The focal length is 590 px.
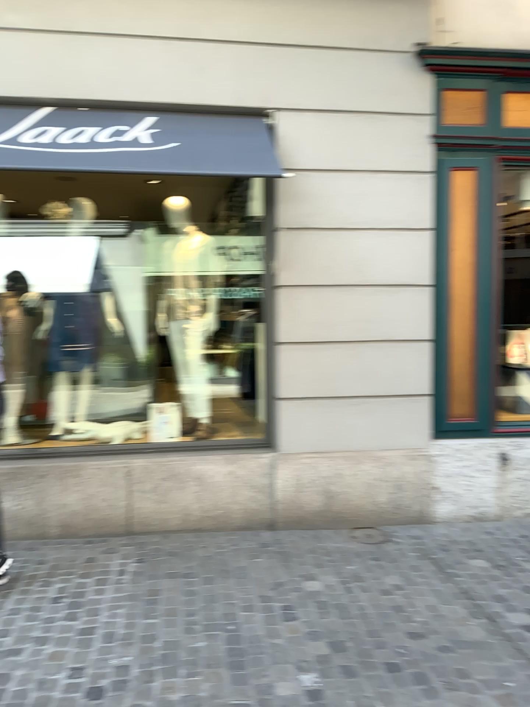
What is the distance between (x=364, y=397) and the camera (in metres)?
4.31

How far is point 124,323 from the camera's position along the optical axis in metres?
4.63

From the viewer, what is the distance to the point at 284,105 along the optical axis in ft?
13.4

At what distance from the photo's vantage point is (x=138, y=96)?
3932mm

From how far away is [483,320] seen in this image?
4379 mm

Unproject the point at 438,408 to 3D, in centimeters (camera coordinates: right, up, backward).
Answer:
(129, -43, -441)

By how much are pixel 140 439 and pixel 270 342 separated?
1193 millimetres

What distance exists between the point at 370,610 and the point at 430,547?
3.28 ft

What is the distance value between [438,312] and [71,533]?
10.0ft

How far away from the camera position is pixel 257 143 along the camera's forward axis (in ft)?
12.5

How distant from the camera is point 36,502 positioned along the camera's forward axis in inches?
158

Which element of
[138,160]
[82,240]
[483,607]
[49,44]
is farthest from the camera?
[82,240]

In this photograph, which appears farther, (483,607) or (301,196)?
(301,196)

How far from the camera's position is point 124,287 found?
15.2 feet

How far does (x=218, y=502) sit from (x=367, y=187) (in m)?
2.48

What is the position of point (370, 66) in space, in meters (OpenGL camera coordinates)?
(0.73, 2.01, -4.17)

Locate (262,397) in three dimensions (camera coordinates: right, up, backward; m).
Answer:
(-0.03, -0.34, -4.36)

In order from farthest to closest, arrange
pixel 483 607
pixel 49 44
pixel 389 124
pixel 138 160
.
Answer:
pixel 389 124 > pixel 49 44 > pixel 138 160 > pixel 483 607

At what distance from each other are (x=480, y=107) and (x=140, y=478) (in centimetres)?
361

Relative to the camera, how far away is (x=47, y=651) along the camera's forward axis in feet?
8.88

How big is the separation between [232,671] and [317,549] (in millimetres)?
1382

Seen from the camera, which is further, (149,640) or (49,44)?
(49,44)

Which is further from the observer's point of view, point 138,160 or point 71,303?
point 71,303
